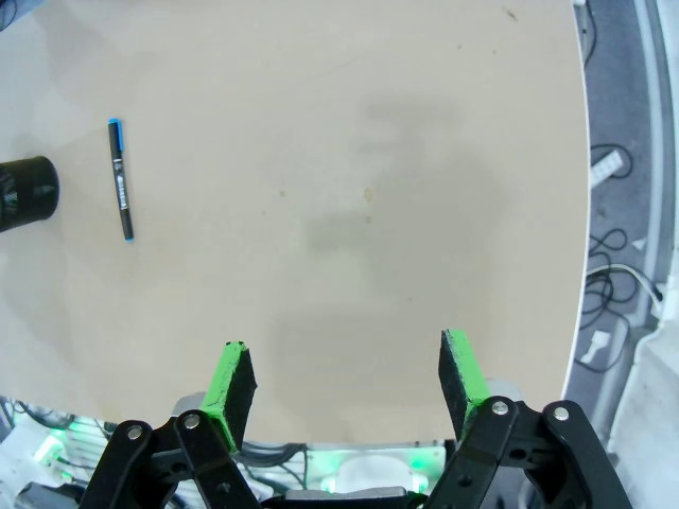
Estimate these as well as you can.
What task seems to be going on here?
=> The gripper may be about to pick up the marker, perhaps to put it in the black cylinder, but it isn't holding anything yet.
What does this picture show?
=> A two-fingered gripper with green-edged fingertips is above a beige table that has a blue-capped marker and a black cylindrical object on its left side.
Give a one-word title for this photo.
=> Gripper
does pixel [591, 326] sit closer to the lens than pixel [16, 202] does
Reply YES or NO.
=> NO.
